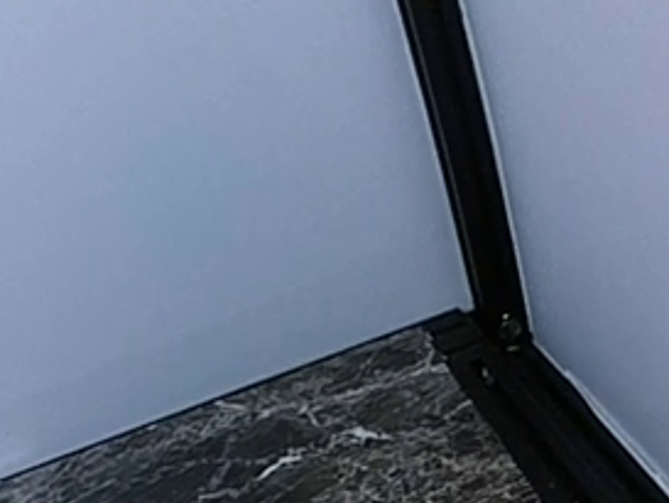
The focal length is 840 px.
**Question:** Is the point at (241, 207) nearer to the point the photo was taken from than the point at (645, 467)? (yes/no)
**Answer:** no

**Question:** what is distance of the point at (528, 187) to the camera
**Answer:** 0.488 m

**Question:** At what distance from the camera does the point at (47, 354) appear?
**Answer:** 0.539 m

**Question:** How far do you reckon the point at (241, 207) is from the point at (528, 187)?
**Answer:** 0.181 m

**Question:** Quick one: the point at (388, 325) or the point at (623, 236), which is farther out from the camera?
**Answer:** the point at (388, 325)

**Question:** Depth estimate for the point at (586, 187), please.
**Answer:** 0.402 m

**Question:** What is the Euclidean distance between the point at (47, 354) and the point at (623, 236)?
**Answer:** 0.373 m

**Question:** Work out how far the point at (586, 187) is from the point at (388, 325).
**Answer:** 0.220 m

